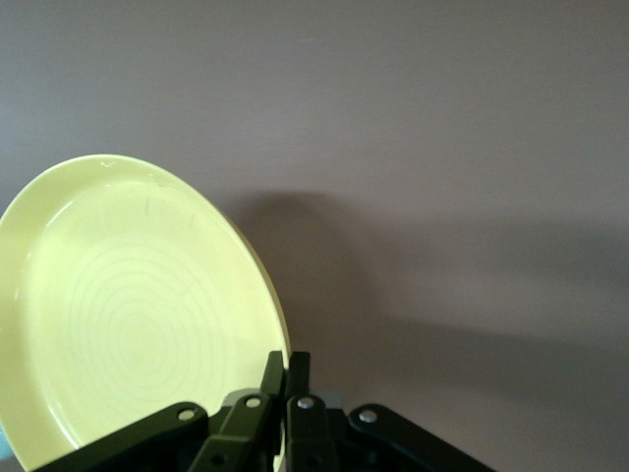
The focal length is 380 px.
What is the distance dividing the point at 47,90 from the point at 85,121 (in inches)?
1.75

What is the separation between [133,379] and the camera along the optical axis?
192 millimetres

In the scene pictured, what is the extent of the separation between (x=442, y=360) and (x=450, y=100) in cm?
16.3

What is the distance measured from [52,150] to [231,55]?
0.181m

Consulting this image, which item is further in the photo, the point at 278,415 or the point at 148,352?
the point at 148,352

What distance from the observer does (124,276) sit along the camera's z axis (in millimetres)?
183

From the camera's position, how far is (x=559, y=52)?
8.13 inches

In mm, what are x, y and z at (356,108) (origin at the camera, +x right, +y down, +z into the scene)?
(25, -82, 242)

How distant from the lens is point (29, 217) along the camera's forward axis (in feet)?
0.583

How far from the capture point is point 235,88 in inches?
10.35

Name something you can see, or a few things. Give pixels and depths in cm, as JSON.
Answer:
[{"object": "brown table", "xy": [453, 178], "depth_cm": 23.1}, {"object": "plate", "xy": [127, 315], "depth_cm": 18.6}]

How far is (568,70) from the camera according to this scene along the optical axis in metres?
0.207

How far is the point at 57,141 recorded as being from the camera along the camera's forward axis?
31.4 centimetres

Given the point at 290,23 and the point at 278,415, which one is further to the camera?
the point at 290,23

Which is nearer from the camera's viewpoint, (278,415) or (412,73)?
(278,415)

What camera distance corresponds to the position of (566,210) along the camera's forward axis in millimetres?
212

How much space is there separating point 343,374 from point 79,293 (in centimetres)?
17.4

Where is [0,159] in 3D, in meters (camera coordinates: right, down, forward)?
(-0.282, -0.069, 0.336)
